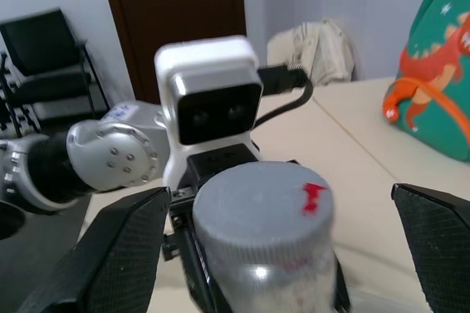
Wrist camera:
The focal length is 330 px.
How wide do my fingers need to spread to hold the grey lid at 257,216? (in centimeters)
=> 4.6 cm wide.
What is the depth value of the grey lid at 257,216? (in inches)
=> 4.1 in from the camera.
